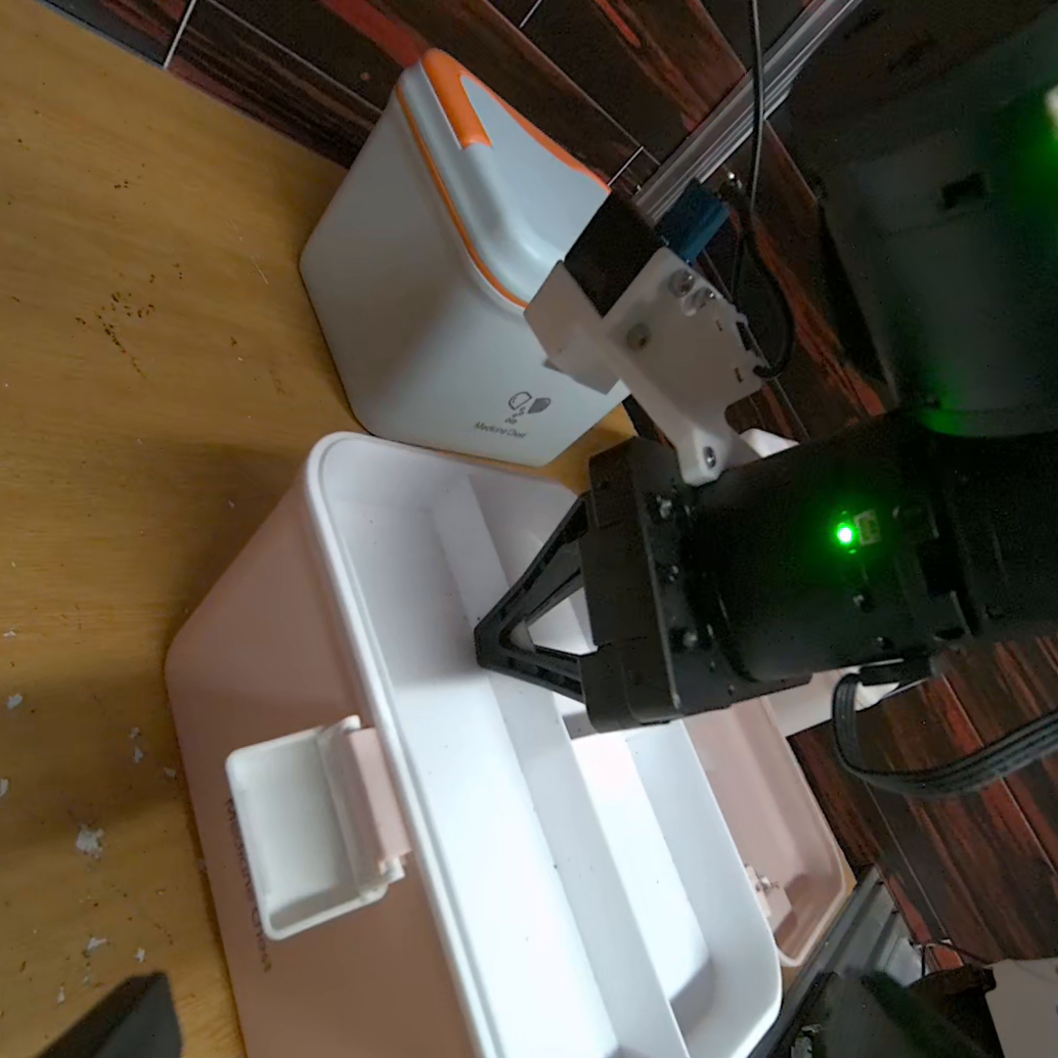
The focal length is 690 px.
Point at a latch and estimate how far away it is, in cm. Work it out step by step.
Location: (306, 839)
Edge pixels: (242, 849), (398, 805)
Apparent span = sqrt((398 - 242)**2 + (849 - 805)**2) = 162 px
Actual span ~ 3.8 cm
Depth = focal length * actual span / apparent span = 690 * 3.8 / 162 = 16.2 cm
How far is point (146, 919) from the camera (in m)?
0.241
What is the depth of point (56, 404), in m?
0.301
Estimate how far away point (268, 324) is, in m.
0.425
